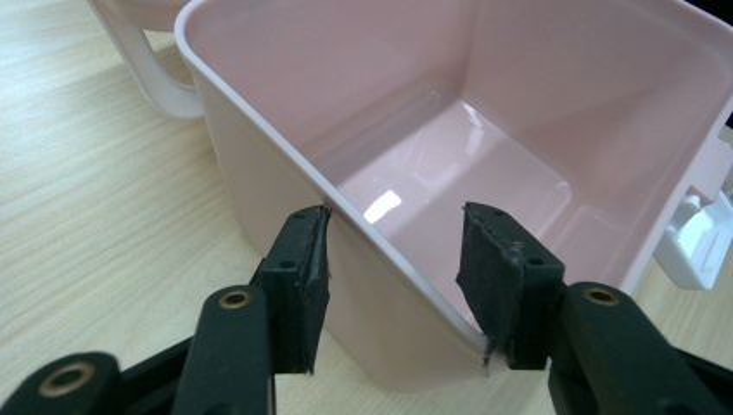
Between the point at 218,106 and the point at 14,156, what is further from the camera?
the point at 14,156

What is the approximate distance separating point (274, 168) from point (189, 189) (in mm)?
142

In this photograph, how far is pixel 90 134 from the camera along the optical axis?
0.788 ft

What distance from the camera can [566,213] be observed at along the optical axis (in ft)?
0.85

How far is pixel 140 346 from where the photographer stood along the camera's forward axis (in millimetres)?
182

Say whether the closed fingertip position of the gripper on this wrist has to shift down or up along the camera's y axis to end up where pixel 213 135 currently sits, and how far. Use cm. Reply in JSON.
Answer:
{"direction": "up", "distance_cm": 3.7}

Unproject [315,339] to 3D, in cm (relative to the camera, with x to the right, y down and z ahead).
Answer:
(-1.1, 2.8, 7.8)

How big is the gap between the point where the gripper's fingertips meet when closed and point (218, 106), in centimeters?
6.9

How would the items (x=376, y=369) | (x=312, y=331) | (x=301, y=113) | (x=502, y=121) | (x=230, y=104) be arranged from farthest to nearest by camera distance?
(x=502, y=121) > (x=301, y=113) > (x=376, y=369) > (x=230, y=104) > (x=312, y=331)

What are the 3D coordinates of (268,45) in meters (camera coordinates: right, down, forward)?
(-0.045, -0.075, 0.173)

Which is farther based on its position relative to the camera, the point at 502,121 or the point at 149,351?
the point at 502,121

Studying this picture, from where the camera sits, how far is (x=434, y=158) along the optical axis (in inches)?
10.52

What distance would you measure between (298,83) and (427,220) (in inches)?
4.48

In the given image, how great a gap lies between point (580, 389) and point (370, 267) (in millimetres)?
51

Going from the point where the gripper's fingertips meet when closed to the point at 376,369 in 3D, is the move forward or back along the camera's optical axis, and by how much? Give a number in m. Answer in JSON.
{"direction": "forward", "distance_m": 0.059}

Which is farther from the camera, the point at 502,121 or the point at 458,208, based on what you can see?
the point at 502,121

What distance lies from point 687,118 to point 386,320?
0.20 m

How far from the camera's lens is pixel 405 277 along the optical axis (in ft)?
0.28

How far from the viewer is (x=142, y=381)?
0.06 meters

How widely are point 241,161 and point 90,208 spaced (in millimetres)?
133

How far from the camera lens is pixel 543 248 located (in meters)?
0.08

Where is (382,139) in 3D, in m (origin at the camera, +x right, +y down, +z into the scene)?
(0.012, -0.049, 0.268)

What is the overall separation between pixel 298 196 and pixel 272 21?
3.91 inches

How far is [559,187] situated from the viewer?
0.27 meters

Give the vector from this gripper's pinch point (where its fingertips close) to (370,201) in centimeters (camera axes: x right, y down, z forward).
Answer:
(-0.7, -1.2, 12.8)

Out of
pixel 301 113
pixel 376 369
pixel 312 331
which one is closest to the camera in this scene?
pixel 312 331

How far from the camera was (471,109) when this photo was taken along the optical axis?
0.30m
